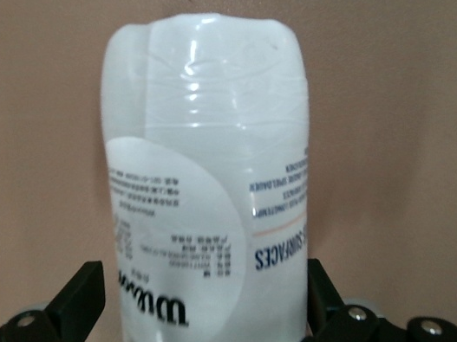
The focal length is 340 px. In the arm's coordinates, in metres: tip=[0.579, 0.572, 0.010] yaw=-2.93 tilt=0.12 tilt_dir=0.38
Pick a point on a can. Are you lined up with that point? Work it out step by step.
Can: at (205, 176)
Spot straight below the gripper: (206, 254)
Offset right in the image ≈ 0.013 m
Offset up in the image ≈ 0.059 m
Image right, in the arm's axes = (cos(yaw), sin(yaw)) = (cos(-2.93), sin(-2.93)) = (-0.978, -0.210)
Image up, in the arm's axes = (-sin(yaw), cos(yaw)) = (0.210, -0.978)
Move = offset right * image right + offset up * image up = 0.013 * (-0.978, -0.210) + 0.059 * (0.210, -0.978) = (0.000, -0.060) m
Goal = tip + move = (0.579, 0.572) + (0.000, -0.060) = (0.579, 0.512) m
Distance to move = sqrt(0.000^2 + (-0.060)^2) = 0.060 m
Lined up (within 0.02 m)? 0.060 >= 0.02, so no
